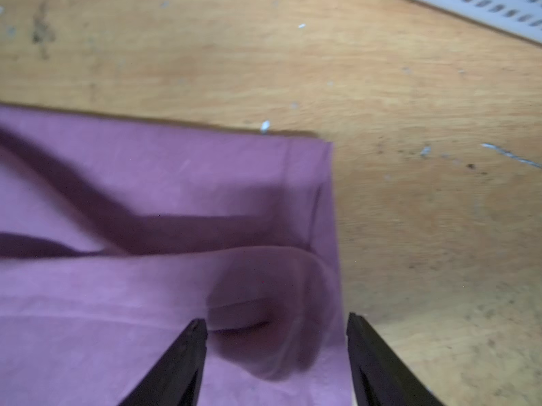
Q1. What movement along the gripper's own three axes takes its tips to the white perforated basket at (531,12)? Tell me briefly.
A1. Roughly 6.8 inches right, 4.9 inches up and 5.0 inches forward.

